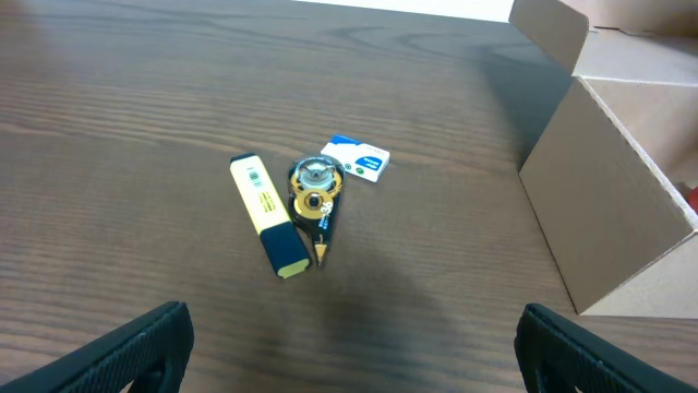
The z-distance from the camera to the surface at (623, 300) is 22.3 cm.
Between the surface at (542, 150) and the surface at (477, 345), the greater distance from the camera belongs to the surface at (542, 150).
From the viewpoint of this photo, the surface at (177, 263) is 23.9 cm away.
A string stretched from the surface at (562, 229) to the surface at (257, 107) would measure 29.3 cm.
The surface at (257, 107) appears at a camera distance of 36.0 cm.
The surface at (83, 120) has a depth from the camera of 32.8 cm.
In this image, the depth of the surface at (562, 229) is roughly 25.6 cm.
